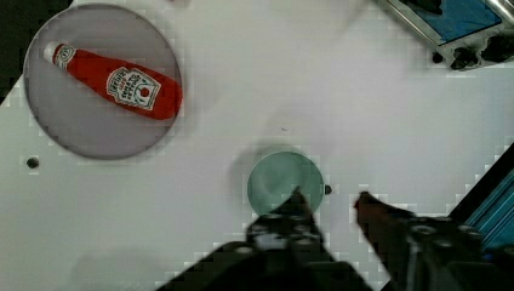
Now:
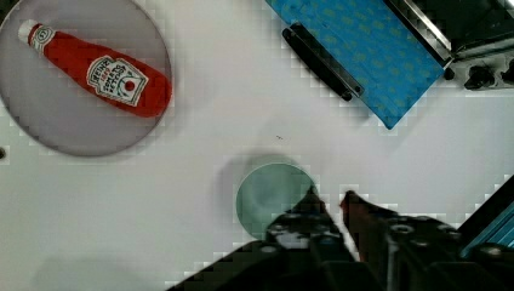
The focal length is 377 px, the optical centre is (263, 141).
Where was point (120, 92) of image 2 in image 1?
[137, 99]
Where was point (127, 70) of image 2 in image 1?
[142, 79]
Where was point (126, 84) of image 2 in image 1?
[142, 91]
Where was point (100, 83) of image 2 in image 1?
[118, 91]
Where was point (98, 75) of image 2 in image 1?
[117, 85]
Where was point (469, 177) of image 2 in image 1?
[459, 153]
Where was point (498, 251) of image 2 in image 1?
on the gripper
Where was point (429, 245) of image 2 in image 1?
on the gripper
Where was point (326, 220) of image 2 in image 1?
on the gripper
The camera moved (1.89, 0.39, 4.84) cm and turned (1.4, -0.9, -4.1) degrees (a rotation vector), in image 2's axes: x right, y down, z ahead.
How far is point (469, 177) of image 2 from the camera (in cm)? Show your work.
Same point in image 1: (459, 153)
Lens distortion: small
Without the rotation = (459, 153) rotated by (-1.4, 0.9, 4.1) degrees = (465, 177)
Parallax in x = 465 − 469 = -4 px, too small to triangulate
Estimated depth ≈ 54.8 cm
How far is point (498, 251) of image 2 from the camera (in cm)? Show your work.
Same point in image 1: it moves with the camera, so can't triangulate
Estimated depth ≈ 10.7 cm
